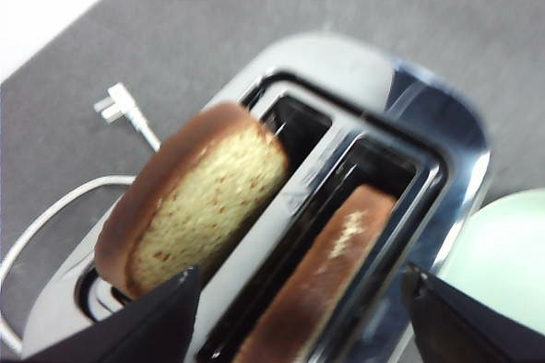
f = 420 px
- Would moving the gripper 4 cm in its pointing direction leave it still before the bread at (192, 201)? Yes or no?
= Yes
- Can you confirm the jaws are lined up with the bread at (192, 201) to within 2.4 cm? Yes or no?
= No
